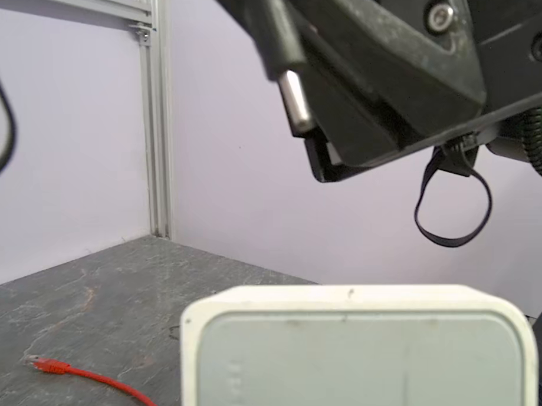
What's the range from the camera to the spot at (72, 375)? Around 0.466 m.
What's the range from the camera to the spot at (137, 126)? Around 0.889 m.
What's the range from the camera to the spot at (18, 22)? Around 0.691 m.
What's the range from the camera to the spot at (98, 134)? Around 0.818 m.
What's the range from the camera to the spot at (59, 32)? Around 0.741 m.
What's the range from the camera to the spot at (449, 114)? Around 0.110 m.
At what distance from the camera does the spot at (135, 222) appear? Around 0.912 m.
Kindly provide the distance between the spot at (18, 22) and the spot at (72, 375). Around 0.490 m.
